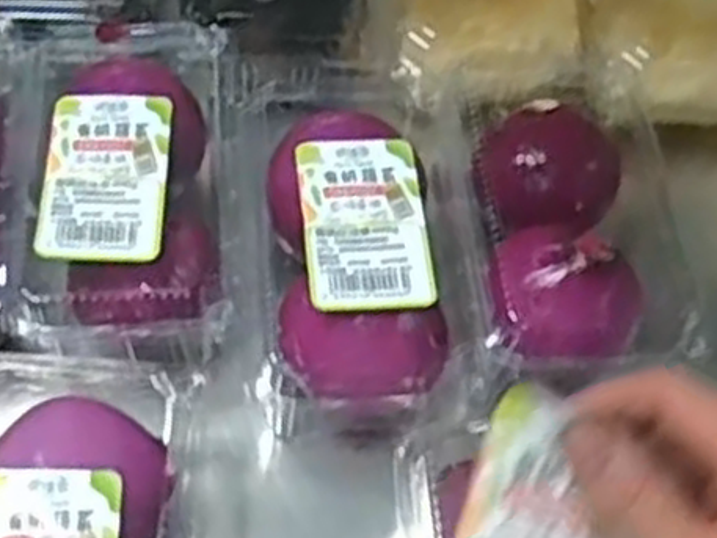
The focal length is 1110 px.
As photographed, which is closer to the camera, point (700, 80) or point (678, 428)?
point (678, 428)

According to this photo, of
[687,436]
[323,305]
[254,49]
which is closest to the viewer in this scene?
[687,436]

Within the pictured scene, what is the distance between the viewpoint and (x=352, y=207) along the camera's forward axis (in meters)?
0.508

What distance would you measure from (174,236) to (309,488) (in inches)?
5.27

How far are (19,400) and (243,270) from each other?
0.387 feet

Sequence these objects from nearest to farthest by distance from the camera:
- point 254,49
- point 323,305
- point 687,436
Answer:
point 687,436, point 323,305, point 254,49

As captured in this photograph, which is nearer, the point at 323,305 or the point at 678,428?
the point at 678,428

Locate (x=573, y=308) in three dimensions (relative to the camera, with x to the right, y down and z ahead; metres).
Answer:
(0.096, 0.018, 0.506)

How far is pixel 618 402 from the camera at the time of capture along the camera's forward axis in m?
0.326

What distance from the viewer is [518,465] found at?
328mm

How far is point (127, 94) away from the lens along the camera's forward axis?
0.530m

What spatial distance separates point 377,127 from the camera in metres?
0.564

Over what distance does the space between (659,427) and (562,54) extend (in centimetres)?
33.2

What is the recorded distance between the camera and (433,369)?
0.502 metres

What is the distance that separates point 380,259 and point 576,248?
8.9 cm

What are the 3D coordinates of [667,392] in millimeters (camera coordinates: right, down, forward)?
(87, 35, 320)

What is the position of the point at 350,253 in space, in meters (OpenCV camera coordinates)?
(-0.004, -0.007, 0.497)

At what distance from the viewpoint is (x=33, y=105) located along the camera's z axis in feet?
1.783

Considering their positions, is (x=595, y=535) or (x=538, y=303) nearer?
(x=595, y=535)

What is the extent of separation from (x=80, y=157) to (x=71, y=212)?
30mm

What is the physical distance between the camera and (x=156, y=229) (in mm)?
492

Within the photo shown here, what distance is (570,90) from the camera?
609 millimetres

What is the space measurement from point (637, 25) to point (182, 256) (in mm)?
274
